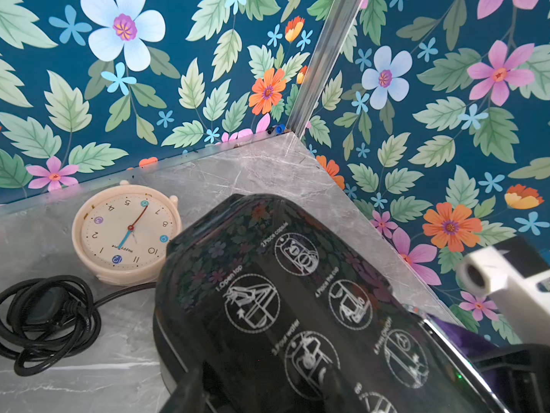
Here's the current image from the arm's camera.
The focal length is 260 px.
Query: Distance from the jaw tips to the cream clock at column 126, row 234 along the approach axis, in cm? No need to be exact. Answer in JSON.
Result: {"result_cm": 22}
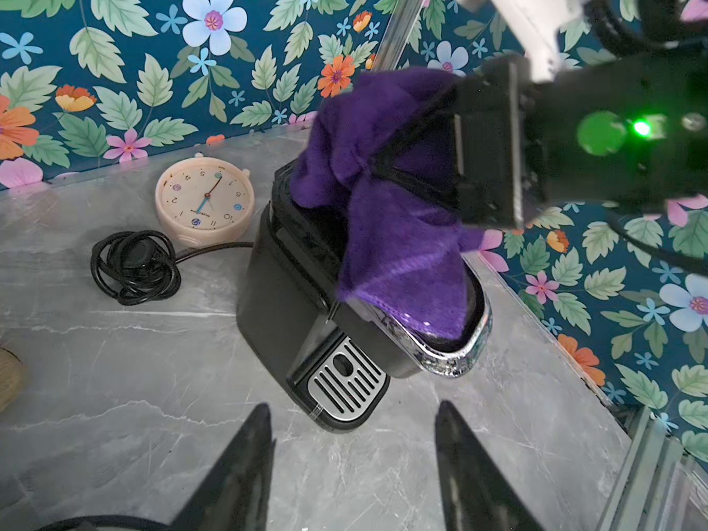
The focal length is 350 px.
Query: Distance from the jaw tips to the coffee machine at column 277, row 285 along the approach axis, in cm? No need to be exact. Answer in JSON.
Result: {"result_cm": 19}
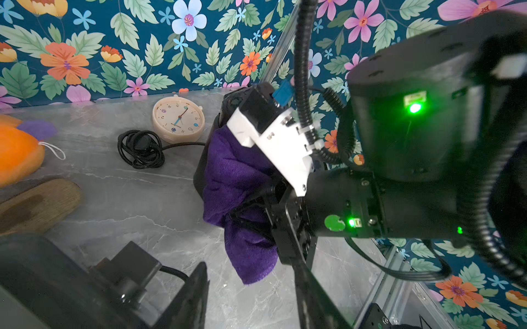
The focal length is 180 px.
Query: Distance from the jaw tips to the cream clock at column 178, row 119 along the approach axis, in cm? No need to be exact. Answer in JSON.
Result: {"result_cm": 40}
